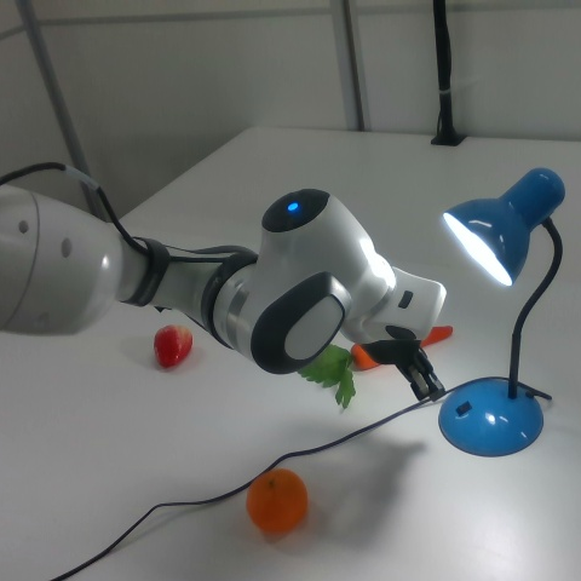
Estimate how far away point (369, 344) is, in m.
0.812
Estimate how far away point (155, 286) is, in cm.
71.7
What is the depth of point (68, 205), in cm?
56.1
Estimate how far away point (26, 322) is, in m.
0.533
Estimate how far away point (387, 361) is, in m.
0.831
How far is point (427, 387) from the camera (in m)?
0.841
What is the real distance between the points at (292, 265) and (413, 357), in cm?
21.5
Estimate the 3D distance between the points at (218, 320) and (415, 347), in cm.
23.0
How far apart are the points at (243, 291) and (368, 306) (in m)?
0.131
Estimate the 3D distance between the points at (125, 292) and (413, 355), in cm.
32.2
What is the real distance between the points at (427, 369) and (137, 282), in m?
0.362
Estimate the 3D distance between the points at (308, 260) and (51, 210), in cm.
23.7
